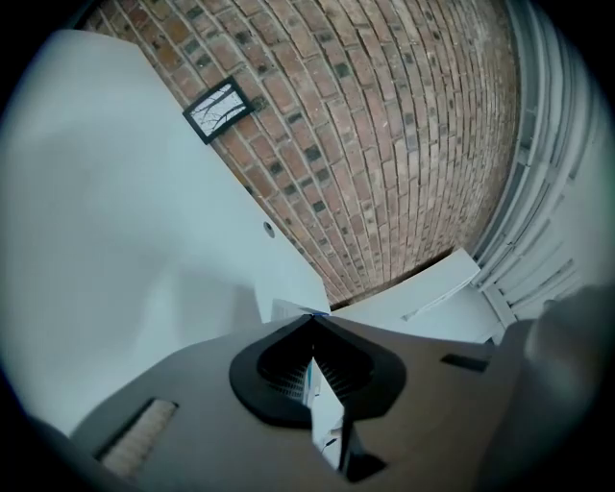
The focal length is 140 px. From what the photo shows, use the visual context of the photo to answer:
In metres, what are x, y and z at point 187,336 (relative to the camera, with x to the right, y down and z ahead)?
(-0.139, 0.105, 0.119)

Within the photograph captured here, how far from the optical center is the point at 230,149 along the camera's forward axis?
1.107ft

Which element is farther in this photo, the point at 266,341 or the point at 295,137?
the point at 295,137

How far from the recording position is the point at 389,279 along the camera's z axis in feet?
3.68

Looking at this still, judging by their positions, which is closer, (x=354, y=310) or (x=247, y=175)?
(x=247, y=175)

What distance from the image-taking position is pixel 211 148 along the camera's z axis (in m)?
0.31

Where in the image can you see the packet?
(327, 414)

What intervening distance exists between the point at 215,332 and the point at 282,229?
0.45 meters

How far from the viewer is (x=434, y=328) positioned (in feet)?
4.86

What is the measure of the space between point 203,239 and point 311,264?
0.60 meters

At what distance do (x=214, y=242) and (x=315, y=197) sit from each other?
371 mm

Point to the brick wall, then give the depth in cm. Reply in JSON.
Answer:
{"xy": [404, 124], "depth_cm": 35.0}

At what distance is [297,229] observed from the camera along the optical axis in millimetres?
586

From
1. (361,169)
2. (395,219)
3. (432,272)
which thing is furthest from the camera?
(432,272)

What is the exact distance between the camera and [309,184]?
463mm

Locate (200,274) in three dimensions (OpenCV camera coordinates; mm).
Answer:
(-157, 43, 176)

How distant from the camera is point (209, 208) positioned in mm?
246

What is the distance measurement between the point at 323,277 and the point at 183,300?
0.79 meters

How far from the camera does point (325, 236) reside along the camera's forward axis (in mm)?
644
